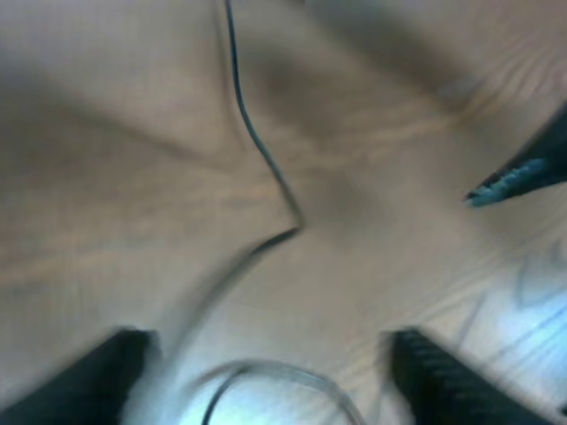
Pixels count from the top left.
Prompt: Seen from the camera, which is farther off, the spot at pixel (135,98) or the spot at pixel (417,158)?
Response: The spot at pixel (417,158) is the farther one.

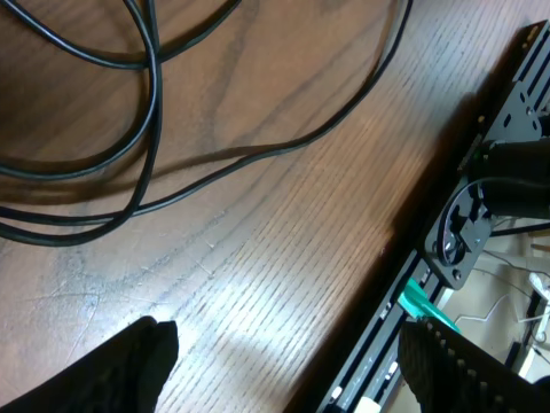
Prompt: Seen from the camera, which is farther off, the spot at pixel (169,174) or the spot at pixel (535,76)?
Response: The spot at pixel (535,76) is the farther one.

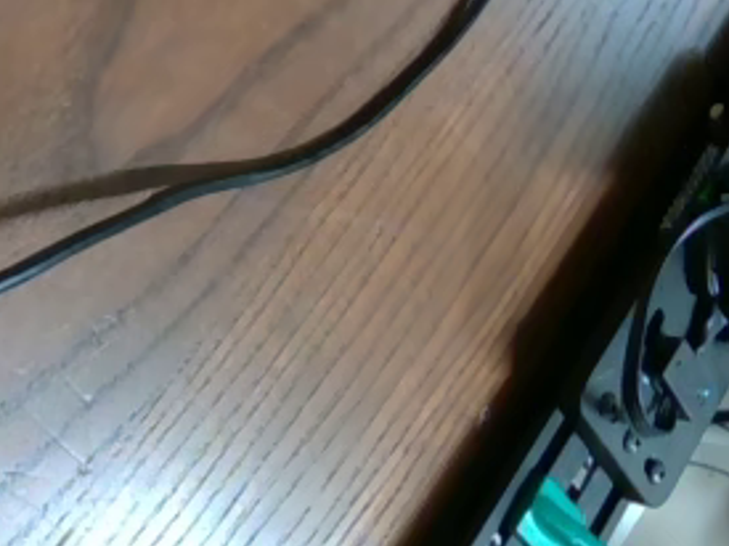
Prompt: Seen from the camera, which is farther off, the spot at pixel (351,186) or the spot at pixel (120,19)?
Response: The spot at pixel (351,186) is the farther one.

